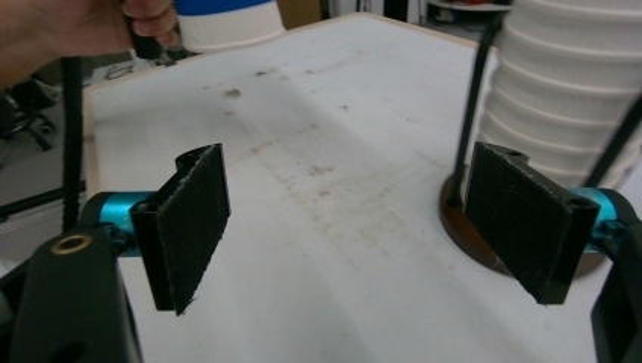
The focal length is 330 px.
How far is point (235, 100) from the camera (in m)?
0.417
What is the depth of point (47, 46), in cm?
28.6
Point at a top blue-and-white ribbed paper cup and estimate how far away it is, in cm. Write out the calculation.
Position in the image: (221, 23)
Edges: (180, 26), (282, 26)
Span in pixels = 282 - 180 = 102 px
Real span ≈ 7.0 cm
Distance = focal length * real span / span in pixels = 330 * 7.0 / 102 = 22.6 cm
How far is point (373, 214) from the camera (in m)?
0.247
